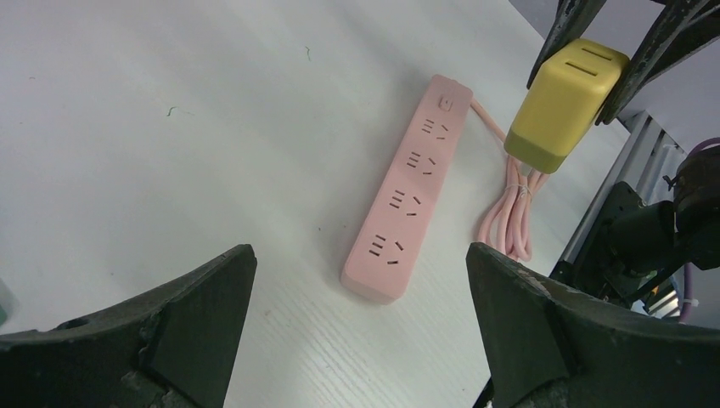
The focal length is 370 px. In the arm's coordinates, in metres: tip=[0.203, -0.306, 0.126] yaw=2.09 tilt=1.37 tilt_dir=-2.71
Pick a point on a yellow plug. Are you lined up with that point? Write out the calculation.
Yellow plug: pixel (578, 76)
Going straight down, the gripper lands at: (295, 306)
Error right in the image ≈ 0.058 m
Error up in the image ≈ 0.052 m
Image right, in the arm's axes = (cos(yaw), sin(yaw)) = (cos(2.09), sin(2.09)) = (-0.496, 0.868)
Image up, in the arm's axes = (-sin(yaw), cos(yaw)) = (-0.868, -0.496)
Move = error right · image right + error up · image up = 0.058 · (-0.496, 0.868) + 0.052 · (-0.868, -0.496) = (-0.074, 0.025) m
New position = tip + move = (0.203, -0.306) + (-0.074, 0.025) = (0.129, -0.281) m
Length of the move = √((-0.074)² + 0.025²) = 0.078 m
Lined up (within 0.02 m)? 0.078 ≥ 0.02, so no
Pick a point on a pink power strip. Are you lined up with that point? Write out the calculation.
Pink power strip: pixel (385, 250)
Going straight down, the gripper lands at: (295, 306)
Error right in the image ≈ 0.053 m
Error up in the image ≈ 0.036 m
Image right, in the arm's axes = (cos(yaw), sin(yaw)) = (cos(2.09), sin(2.09)) = (-0.496, 0.868)
Image up, in the arm's axes = (-sin(yaw), cos(yaw)) = (-0.868, -0.496)
Move = error right · image right + error up · image up = 0.053 · (-0.496, 0.868) + 0.036 · (-0.868, -0.496) = (-0.058, 0.028) m
New position = tip + move = (0.203, -0.306) + (-0.058, 0.028) = (0.145, -0.278) m
Length of the move = √((-0.058)² + 0.028²) = 0.064 m
Lined up (within 0.02 m)? 0.064 ≥ 0.02, so no
